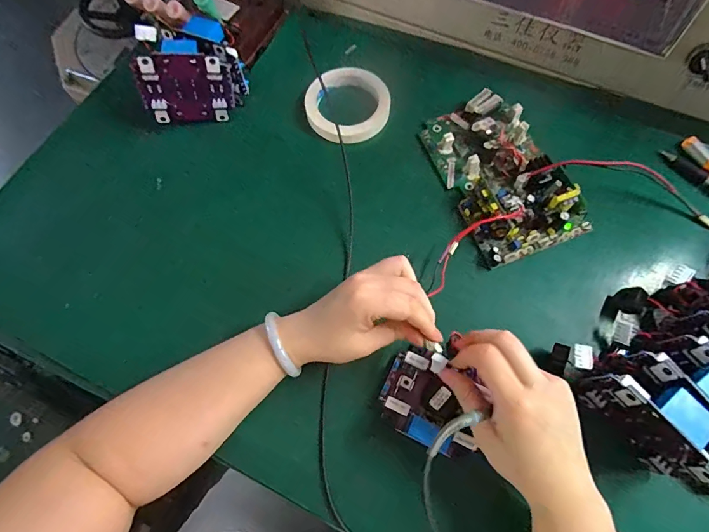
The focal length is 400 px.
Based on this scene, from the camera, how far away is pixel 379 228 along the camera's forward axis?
17.46 inches

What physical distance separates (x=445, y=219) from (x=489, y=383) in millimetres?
206

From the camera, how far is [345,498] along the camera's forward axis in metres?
0.37

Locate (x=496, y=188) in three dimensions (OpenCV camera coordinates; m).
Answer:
(0.161, -0.087, 0.453)

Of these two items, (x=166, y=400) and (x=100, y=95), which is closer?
(x=166, y=400)

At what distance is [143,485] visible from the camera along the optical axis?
1.065 feet

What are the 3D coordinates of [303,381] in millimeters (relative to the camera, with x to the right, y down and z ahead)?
(-49, 111, 384)

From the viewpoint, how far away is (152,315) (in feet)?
1.93

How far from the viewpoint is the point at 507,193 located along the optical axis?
44.1 centimetres

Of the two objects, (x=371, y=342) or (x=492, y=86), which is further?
(x=492, y=86)

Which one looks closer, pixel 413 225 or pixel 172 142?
pixel 413 225

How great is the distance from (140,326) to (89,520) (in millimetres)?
336

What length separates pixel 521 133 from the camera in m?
0.47

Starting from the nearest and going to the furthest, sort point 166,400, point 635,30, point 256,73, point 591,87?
point 166,400, point 635,30, point 591,87, point 256,73

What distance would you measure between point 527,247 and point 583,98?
0.22 metres

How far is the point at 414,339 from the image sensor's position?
0.35 m

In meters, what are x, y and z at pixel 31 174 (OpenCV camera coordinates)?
(-0.390, -0.110, 0.483)

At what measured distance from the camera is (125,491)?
317mm

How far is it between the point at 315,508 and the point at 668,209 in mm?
483

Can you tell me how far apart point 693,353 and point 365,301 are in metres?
0.27

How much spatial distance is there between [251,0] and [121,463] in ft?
1.86

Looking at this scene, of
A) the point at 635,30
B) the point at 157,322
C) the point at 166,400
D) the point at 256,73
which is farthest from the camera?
the point at 157,322

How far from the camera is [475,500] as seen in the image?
348 mm
